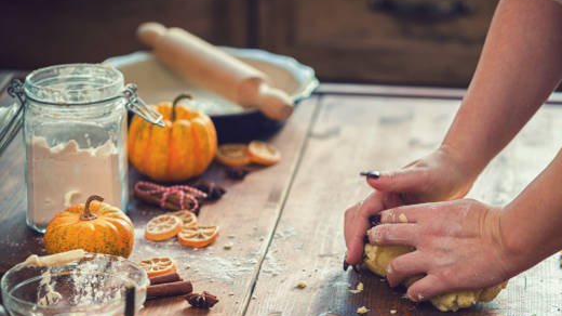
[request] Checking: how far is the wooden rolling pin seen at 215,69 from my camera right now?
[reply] 172.4cm
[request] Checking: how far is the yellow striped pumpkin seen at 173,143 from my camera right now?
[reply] 153.0cm
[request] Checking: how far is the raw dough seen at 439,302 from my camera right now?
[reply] 127.8cm
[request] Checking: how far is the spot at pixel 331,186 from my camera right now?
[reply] 155.3cm
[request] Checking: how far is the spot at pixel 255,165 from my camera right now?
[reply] 161.5cm
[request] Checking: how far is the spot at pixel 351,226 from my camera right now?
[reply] 137.5cm
